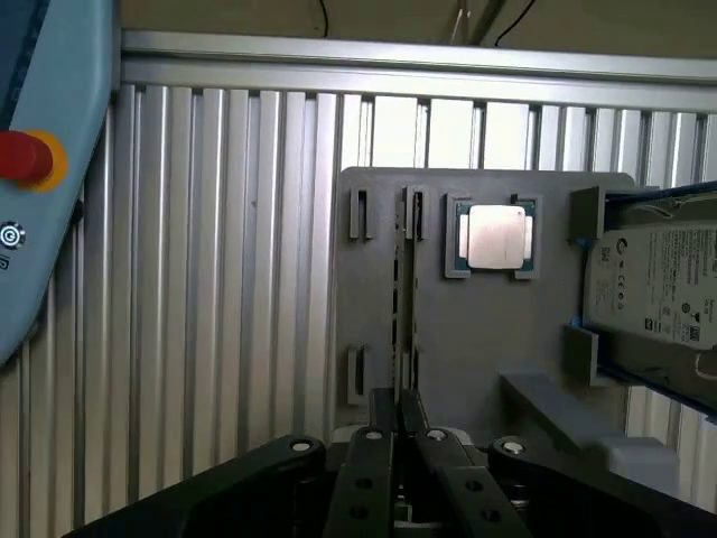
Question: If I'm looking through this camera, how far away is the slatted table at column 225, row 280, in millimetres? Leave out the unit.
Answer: 315

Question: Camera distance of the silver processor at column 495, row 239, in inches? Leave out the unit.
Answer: 11.6

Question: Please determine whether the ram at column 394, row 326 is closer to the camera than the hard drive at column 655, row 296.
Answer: No.

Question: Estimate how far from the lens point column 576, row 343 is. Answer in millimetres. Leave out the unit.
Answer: 296

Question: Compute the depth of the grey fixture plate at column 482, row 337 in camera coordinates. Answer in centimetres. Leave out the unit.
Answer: 31.2

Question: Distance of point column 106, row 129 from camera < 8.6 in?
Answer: No.

